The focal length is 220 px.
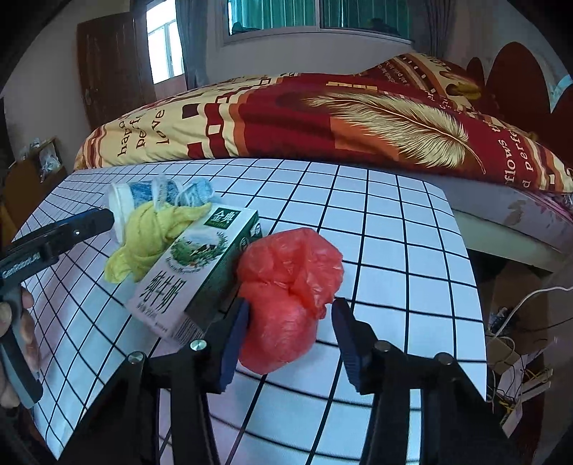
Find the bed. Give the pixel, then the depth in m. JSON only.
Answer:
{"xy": [322, 118], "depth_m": 0.311}

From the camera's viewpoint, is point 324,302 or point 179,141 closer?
point 324,302

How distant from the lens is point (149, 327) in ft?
0.386

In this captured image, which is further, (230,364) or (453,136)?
(453,136)

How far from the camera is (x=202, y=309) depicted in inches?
5.52

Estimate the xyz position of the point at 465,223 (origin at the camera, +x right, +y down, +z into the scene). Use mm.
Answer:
(389, -52, 367)

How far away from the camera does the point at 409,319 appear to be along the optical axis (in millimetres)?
145

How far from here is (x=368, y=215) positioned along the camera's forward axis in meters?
0.233

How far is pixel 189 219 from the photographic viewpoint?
171 millimetres

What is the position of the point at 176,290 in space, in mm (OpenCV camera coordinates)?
(-76, 30, 133)

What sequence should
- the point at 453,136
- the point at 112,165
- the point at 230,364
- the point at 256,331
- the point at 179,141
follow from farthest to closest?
the point at 112,165
the point at 179,141
the point at 453,136
the point at 256,331
the point at 230,364

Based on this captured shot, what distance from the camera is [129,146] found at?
17.16 inches

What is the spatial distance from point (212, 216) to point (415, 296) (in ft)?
0.618

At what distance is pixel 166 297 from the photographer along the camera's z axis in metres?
0.128

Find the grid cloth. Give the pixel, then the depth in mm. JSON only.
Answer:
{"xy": [394, 229], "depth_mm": 216}

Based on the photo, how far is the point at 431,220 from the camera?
22.2 cm

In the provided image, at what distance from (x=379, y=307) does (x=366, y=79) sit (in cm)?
78.4

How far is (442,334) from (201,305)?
18.1 cm

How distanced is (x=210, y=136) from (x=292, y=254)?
1.177 ft
